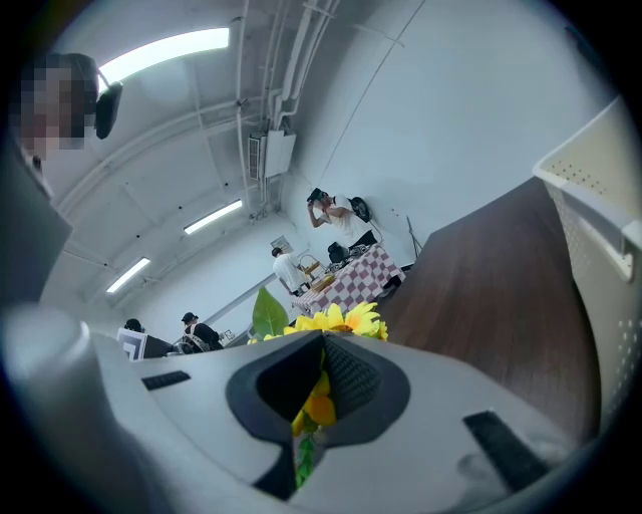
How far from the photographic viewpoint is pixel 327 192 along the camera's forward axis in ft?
8.431

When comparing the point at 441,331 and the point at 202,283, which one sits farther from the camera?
the point at 202,283

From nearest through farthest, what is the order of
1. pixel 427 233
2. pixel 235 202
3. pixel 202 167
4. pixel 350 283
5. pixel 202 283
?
pixel 350 283 < pixel 427 233 < pixel 202 167 < pixel 235 202 < pixel 202 283

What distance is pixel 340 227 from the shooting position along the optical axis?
1875 mm

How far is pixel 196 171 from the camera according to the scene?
1.909 meters

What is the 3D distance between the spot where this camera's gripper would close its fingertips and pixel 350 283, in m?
1.136

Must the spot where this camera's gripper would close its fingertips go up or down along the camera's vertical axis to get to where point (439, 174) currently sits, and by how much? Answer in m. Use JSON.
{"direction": "up", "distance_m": 0.835}

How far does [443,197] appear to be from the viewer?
1.253 m

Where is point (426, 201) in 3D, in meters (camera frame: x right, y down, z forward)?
(1.137, -0.580, 1.419)

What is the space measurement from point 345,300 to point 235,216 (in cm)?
348.8

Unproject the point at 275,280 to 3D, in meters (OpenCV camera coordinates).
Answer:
(-1.244, 0.690, 3.841)

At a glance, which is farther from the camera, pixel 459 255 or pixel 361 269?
pixel 361 269

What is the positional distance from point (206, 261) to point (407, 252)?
4.343 meters

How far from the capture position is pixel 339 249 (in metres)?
3.172

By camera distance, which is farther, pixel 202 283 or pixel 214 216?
pixel 202 283

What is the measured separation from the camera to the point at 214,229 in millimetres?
3229

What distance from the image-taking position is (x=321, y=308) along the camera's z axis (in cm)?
107.8

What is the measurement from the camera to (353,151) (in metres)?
1.723

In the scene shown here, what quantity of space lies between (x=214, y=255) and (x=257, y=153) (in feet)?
9.101

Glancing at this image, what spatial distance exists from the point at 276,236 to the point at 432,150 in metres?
3.892

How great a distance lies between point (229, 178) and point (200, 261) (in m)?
2.194

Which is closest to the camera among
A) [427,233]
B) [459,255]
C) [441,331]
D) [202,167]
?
[441,331]

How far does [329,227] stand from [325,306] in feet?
7.399

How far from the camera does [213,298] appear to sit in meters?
3.123

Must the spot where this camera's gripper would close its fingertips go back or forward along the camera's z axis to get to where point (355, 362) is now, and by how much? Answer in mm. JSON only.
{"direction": "back", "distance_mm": 30}

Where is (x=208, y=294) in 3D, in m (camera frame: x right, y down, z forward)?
(-2.777, 0.978, 3.099)

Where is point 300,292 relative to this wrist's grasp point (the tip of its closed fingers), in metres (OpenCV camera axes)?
(-0.278, 0.435, 1.776)
